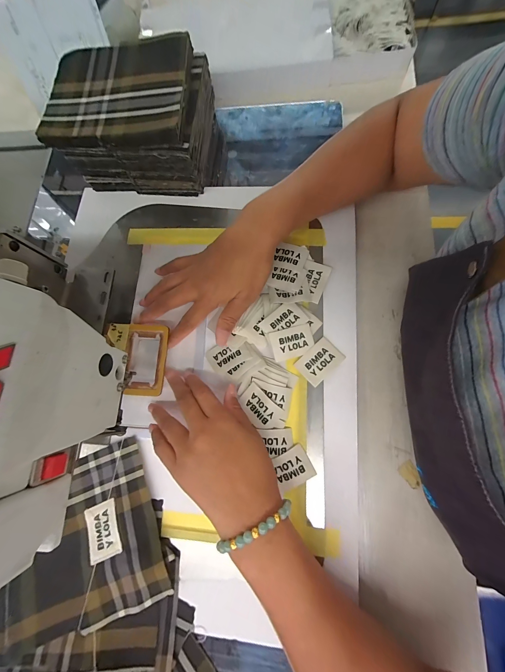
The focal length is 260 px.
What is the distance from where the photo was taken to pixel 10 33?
35.6 centimetres

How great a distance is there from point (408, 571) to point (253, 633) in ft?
0.534

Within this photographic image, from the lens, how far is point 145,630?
0.838ft

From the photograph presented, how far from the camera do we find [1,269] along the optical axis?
0.187m

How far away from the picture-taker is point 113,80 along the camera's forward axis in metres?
0.293

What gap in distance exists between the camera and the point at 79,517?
0.285m

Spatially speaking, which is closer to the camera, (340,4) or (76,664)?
(76,664)

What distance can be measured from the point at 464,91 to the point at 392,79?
27.2 cm

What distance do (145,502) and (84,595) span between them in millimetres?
96

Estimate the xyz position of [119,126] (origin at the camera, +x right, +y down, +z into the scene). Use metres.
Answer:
(-0.149, -0.235, 0.280)

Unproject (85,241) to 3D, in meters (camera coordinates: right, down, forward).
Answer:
(-0.236, -0.134, 0.359)

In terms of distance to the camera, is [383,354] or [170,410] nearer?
[170,410]

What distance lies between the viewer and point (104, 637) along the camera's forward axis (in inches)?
10.06

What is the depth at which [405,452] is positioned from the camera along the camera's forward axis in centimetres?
28.9

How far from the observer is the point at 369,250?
339mm

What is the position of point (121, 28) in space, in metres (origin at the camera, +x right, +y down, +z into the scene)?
(-0.229, -0.536, 0.428)

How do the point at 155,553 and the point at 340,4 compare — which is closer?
the point at 155,553

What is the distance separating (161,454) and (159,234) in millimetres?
272

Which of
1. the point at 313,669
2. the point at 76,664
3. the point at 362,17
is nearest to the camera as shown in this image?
the point at 313,669

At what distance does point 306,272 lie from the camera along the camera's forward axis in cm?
30.7

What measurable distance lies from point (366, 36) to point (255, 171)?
0.263 m

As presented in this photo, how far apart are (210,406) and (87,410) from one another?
0.333 ft

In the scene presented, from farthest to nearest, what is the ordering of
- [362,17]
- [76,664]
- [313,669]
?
[362,17] → [76,664] → [313,669]
